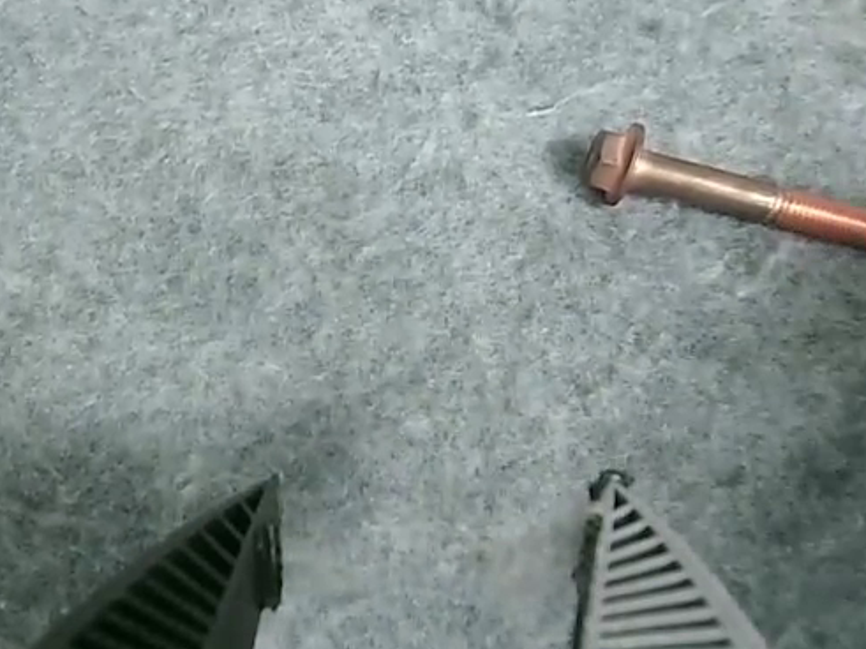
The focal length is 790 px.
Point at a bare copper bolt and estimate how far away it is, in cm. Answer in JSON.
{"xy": [619, 164], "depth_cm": 19.8}
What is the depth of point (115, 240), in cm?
21.2
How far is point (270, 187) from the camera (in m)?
0.215
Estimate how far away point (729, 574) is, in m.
0.175
